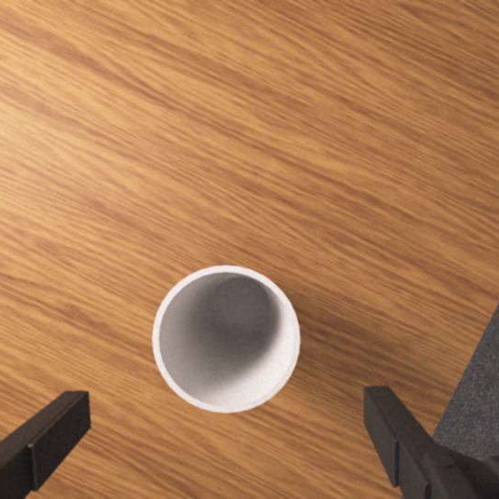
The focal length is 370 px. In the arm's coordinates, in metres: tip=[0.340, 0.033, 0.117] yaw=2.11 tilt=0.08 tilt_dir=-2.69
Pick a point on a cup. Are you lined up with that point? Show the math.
Cup: at (225, 339)
Going straight down, the gripper lands at: (248, 316)
Offset right in the picture ≈ -0.016 m
Offset up in the picture ≈ -0.014 m
Picture right, in the arm's axes = (cos(yaw), sin(yaw)) = (cos(2.11), sin(2.11)) = (-0.513, 0.858)
Picture up, in the arm's axes = (-sin(yaw), cos(yaw)) = (-0.858, -0.513)
Move = offset right × picture right + offset up × picture up = -0.016 × (-0.513, 0.858) + (-0.014) × (-0.858, -0.513) = (0.020, -0.007) m
Goal = tip + move = (0.340, 0.033) + (0.020, -0.007) = (0.360, 0.026) m
Distance to move = √(0.020² + (-0.007)²) = 0.021 m
Lined up (within 0.02 m)? 0.021 ≥ 0.02, so no
